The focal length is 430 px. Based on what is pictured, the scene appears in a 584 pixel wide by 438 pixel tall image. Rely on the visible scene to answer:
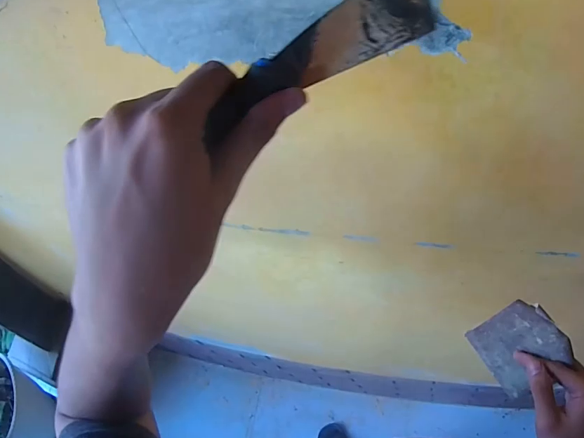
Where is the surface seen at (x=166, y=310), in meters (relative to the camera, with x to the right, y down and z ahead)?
(-0.068, 0.047, 0.219)

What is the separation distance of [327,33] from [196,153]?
9.1 centimetres

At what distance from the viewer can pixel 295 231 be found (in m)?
0.496

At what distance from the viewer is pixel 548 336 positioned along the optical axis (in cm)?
35.4

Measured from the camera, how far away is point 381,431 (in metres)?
1.370

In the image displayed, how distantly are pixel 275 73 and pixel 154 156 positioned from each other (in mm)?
79

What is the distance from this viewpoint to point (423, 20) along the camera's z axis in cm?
21.7

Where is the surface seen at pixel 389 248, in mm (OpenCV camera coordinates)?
(108, 33, 475)

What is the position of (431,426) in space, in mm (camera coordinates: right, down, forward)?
(456, 738, 1341)

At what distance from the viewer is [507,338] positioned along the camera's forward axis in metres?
0.382

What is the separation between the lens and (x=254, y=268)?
602 mm

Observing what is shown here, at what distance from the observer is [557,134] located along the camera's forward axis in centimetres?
26.1

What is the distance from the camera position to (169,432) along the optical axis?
1634 millimetres

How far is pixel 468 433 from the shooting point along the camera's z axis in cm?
126.8
